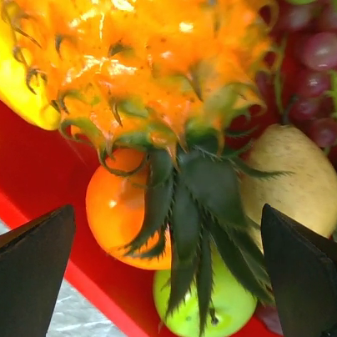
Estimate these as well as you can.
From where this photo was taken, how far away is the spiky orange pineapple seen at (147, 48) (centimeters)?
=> Roughly 10.7 cm
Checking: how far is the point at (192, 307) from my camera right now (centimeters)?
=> Roughly 22.0 cm
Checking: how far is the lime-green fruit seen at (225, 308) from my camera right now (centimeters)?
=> Roughly 22.0 cm
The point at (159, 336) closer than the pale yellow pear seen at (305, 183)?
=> No
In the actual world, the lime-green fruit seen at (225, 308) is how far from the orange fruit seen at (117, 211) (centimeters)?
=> Roughly 10.5 cm
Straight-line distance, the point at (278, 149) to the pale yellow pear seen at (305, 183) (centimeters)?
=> Roughly 2.4 cm
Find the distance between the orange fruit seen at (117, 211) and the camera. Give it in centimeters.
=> Roughly 18.1 cm
